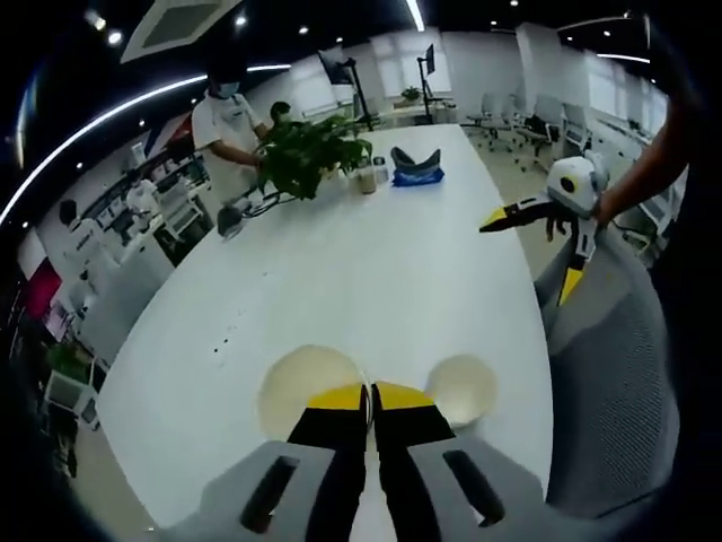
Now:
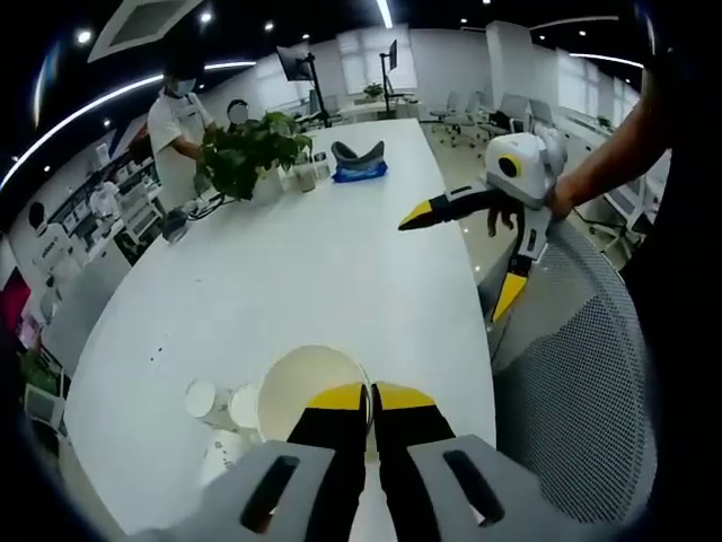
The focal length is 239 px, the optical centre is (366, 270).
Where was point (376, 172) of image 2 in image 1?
[433, 178]
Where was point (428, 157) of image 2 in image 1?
[477, 164]
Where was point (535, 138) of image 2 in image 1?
[587, 161]
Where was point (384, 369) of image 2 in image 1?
[461, 353]
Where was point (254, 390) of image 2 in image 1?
[358, 369]
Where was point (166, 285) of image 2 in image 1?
[225, 277]
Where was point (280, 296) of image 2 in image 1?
[357, 289]
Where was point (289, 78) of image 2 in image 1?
[332, 82]
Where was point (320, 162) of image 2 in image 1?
[380, 166]
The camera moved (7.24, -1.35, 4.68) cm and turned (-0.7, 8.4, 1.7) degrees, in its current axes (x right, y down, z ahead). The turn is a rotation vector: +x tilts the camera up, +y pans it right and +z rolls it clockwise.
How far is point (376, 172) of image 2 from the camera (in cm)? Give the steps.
Same point in image 1: (433, 178)
Lens distortion: too large to triangulate
Depth by eye ≈ 70.7 cm
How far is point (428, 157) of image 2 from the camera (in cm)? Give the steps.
Same point in image 1: (477, 164)
Lens distortion: too large to triangulate
Depth by eye ≈ 81.7 cm
